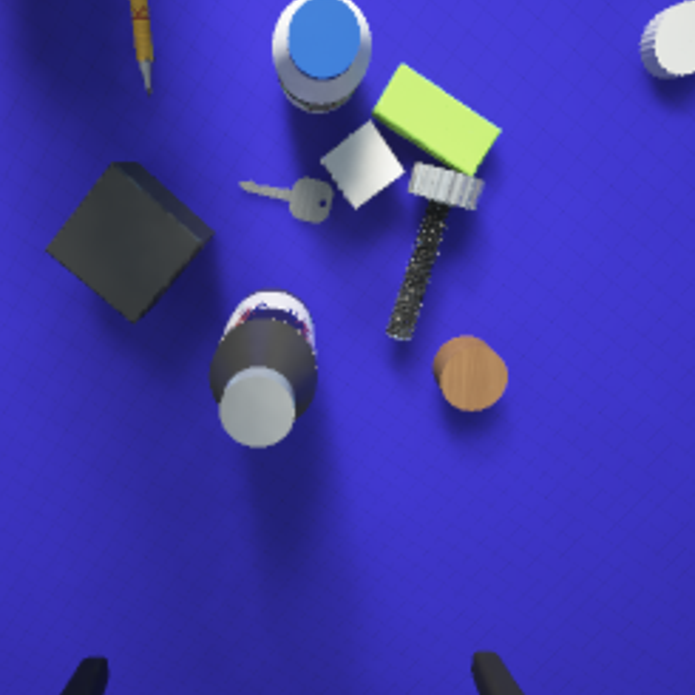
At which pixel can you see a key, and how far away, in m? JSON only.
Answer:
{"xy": [299, 197], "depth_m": 0.393}

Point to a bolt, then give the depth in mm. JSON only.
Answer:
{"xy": [441, 197], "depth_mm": 365}

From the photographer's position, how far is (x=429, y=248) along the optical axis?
385 mm

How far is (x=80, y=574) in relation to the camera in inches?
17.53

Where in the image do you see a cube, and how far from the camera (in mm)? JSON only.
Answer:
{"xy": [361, 165], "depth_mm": 365}

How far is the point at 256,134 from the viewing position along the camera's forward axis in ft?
1.269

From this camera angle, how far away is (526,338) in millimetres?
426

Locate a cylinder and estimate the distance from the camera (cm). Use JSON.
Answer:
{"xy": [469, 373], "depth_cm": 40.0}

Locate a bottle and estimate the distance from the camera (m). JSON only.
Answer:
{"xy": [265, 353], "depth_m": 0.290}

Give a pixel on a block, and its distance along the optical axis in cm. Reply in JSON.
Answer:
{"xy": [129, 239], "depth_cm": 33.9}

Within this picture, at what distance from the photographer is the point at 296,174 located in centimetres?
39.3

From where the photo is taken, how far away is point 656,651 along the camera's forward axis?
0.490 metres
